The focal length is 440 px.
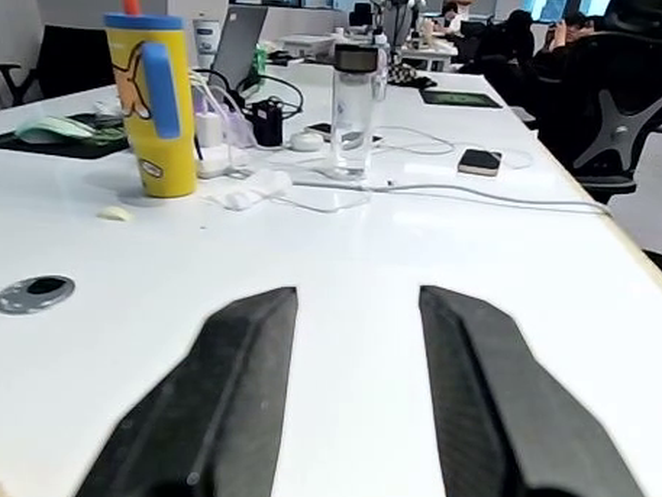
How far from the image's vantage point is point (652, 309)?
383 millimetres

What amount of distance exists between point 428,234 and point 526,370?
1.475 feet

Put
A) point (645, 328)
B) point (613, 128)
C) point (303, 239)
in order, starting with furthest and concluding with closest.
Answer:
1. point (613, 128)
2. point (303, 239)
3. point (645, 328)

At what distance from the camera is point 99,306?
13.85 inches

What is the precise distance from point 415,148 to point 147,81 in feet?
1.559

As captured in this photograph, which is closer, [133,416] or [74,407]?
[133,416]

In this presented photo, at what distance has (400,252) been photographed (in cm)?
45.9

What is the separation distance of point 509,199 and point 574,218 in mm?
87

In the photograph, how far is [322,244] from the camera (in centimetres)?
46.9

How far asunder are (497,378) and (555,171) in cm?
77.7

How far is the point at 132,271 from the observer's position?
402mm

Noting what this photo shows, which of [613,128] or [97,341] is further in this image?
[613,128]

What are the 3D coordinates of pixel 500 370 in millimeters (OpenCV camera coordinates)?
(25, 18, 62)

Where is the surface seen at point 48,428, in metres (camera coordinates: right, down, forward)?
(-0.160, 0.102, 0.247)

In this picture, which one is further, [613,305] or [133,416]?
[613,305]

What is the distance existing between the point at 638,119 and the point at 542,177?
110.8 centimetres

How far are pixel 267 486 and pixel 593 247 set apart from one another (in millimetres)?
521

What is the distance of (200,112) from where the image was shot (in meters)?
0.651

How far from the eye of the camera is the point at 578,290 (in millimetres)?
408

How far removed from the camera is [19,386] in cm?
27.5

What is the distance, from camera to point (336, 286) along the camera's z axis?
395mm

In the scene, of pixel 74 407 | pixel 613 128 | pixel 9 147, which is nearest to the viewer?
pixel 74 407

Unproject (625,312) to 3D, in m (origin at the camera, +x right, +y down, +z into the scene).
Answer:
(0.260, 0.056, 0.379)
